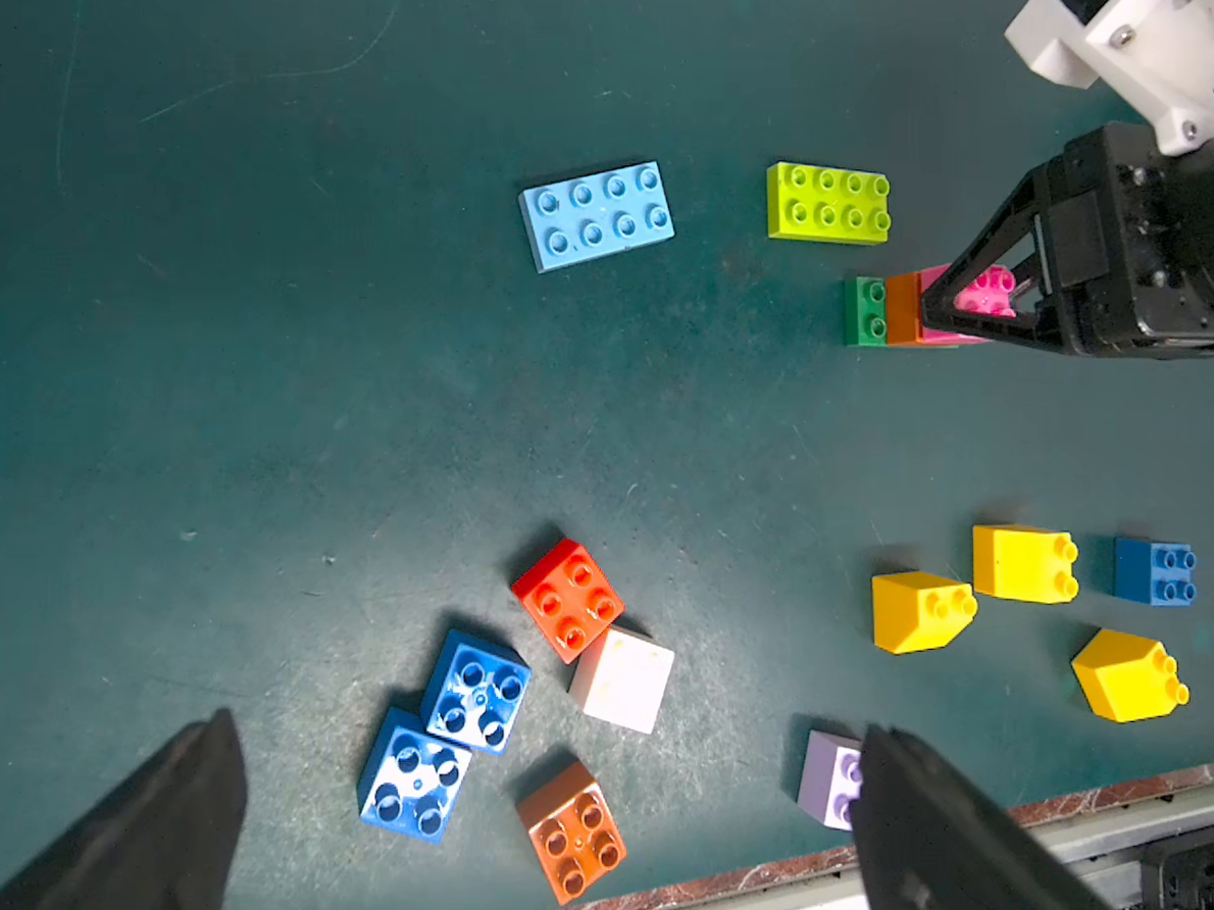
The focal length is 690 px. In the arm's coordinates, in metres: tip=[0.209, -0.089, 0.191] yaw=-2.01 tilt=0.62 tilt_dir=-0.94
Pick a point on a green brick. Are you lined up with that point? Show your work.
Green brick: pixel (863, 292)
Where the gripper would land if lowered straight down: (400, 556)
Offset right in the picture ≈ 0.213 m
Offset up in the picture ≈ 0.107 m
Picture right, in the arm's axes = (cos(yaw), sin(yaw)) = (cos(-2.01), sin(-2.01)) = (-0.425, -0.905)
Picture up, in the arm's axes = (-sin(yaw), cos(yaw)) = (0.905, -0.425)
Move = offset right × picture right + offset up × picture up = 0.213 × (-0.425, -0.905) + 0.107 × (0.905, -0.425) = (0.006, -0.238) m
Target = tip + move = (0.209, -0.089) + (0.006, -0.238) = (0.215, -0.327) m
Length of the move = √(0.006² + (-0.238)²) = 0.238 m
Lined up (within 0.02 m)? 0.238 ≥ 0.02, so no
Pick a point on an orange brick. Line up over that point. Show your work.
Orange brick: pixel (564, 815)
Where the gripper would land if lowered straight down: (400, 556)
Offset right in the picture ≈ 0.064 m
Offset up in the picture ≈ -0.096 m
Picture right, in the arm's axes = (cos(yaw), sin(yaw)) = (cos(-2.01), sin(-2.01)) = (-0.425, -0.905)
Picture up, in the arm's axes = (-sin(yaw), cos(yaw)) = (0.905, -0.425)
Move = offset right × picture right + offset up × picture up = 0.064 × (-0.425, -0.905) + (-0.096) × (0.905, -0.425) = (-0.114, -0.017) m
Target = tip + move = (0.209, -0.089) + (-0.114, -0.017) = (0.095, -0.106) m
Length of the move = √((-0.114)² + (-0.017)²) = 0.115 m
Lined up before the move (within 0.02 m)? 0.115 ≥ 0.02, so no
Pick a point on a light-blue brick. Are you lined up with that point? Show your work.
Light-blue brick: pixel (598, 215)
Where the gripper would land if lowered straight down: (400, 556)
Offset right in the picture ≈ 0.079 m
Offset up in the picture ≈ 0.129 m
Picture right, in the arm's axes = (cos(yaw), sin(yaw)) = (cos(-2.01), sin(-2.01)) = (-0.425, -0.905)
Picture up, in the arm's axes = (-sin(yaw), cos(yaw)) = (0.905, -0.425)
Move = offset right × picture right + offset up × picture up = 0.079 × (-0.425, -0.905) + 0.129 × (0.905, -0.425) = (0.083, -0.126) m
Target = tip + move = (0.209, -0.089) + (0.083, -0.126) = (0.292, -0.215) m
Length of the move = √(0.083² + (-0.126)²) = 0.151 m
Lined up (within 0.02 m)? 0.151 ≥ 0.02, so no
